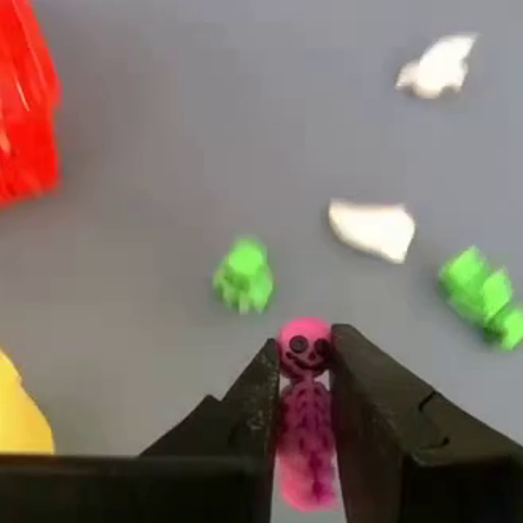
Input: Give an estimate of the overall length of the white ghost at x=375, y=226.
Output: 1.1 inches.
